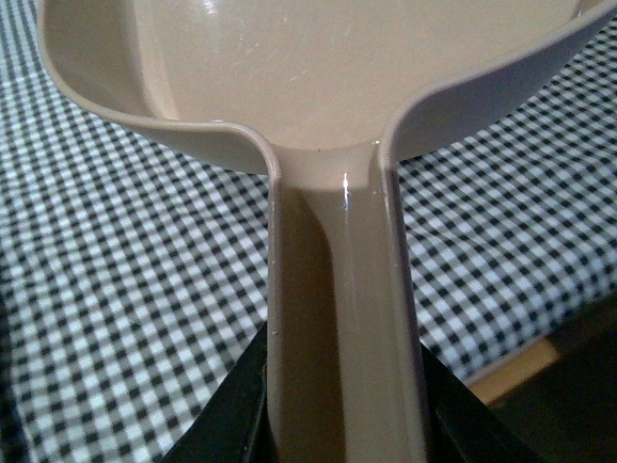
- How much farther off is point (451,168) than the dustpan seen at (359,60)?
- 336 mm
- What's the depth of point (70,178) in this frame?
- 527 mm
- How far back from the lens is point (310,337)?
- 87 mm
